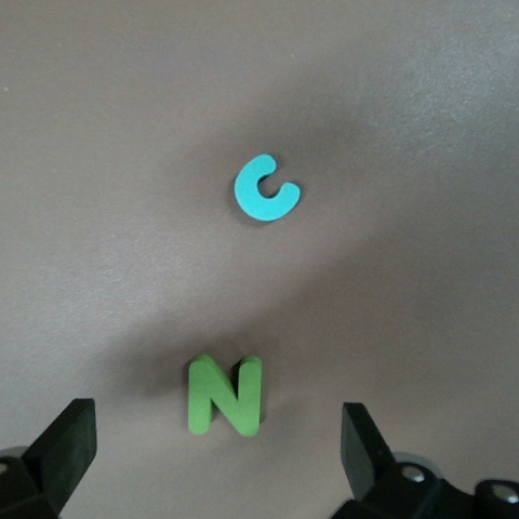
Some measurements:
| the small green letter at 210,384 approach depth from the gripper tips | 1.0cm |
